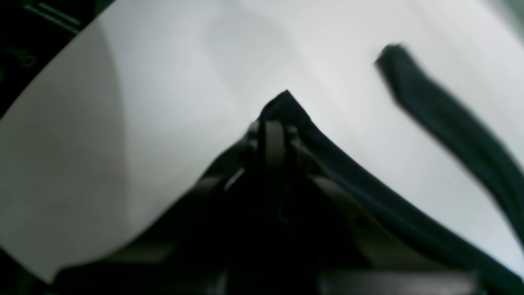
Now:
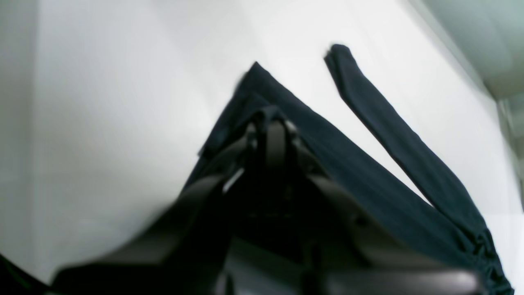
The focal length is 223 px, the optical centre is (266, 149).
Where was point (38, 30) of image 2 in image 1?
[124, 108]
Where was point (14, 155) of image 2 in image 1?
[117, 217]
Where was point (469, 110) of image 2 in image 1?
out of view
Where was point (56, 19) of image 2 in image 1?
[135, 95]
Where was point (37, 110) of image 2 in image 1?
[130, 176]
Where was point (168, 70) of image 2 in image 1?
[225, 120]
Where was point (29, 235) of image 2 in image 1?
hidden
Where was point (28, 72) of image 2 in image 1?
[120, 145]
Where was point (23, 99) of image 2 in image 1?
[119, 168]
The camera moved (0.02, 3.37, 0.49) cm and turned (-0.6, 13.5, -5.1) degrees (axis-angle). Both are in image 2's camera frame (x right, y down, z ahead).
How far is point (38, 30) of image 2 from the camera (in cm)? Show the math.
Match in image 1: (124, 108)
Lens distortion: too large to triangulate
Estimated depth ≈ 15.6 cm
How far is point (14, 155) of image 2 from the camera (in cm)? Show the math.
Match in image 1: (117, 217)
Lens distortion: too large to triangulate
Estimated depth ≈ 13.1 cm
